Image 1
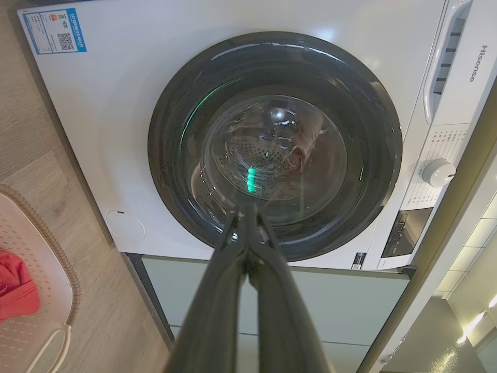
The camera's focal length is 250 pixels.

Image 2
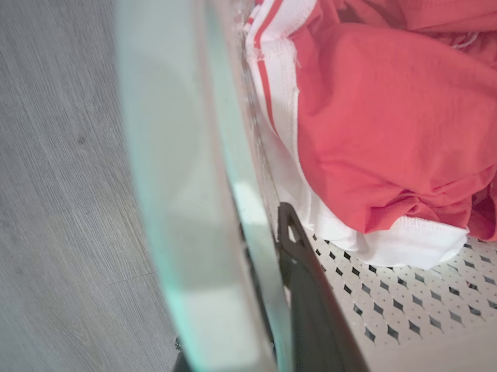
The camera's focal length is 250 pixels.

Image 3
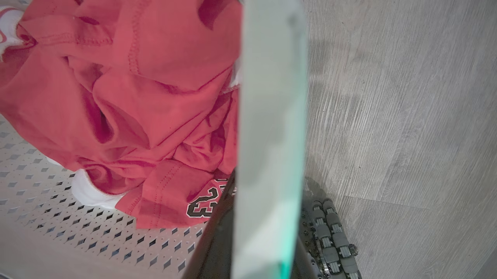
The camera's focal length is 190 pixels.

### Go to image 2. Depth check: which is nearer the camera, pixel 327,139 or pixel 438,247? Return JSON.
{"result": "pixel 327,139"}

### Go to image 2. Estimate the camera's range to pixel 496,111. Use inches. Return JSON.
{"result_in": 4.2}

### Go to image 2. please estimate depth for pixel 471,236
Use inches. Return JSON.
{"result_in": 6.3}

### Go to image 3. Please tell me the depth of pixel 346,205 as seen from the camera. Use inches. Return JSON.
{"result_in": 17.0}

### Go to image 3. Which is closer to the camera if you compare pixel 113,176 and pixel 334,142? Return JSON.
{"result": "pixel 113,176"}

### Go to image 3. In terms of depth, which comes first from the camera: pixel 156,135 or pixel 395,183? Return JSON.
{"result": "pixel 156,135"}

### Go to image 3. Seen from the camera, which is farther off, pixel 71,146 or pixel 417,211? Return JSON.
{"result": "pixel 417,211"}

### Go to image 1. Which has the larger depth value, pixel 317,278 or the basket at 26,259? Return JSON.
{"result": "pixel 317,278"}

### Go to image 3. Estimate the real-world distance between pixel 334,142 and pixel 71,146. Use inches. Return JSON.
{"result_in": 16.2}

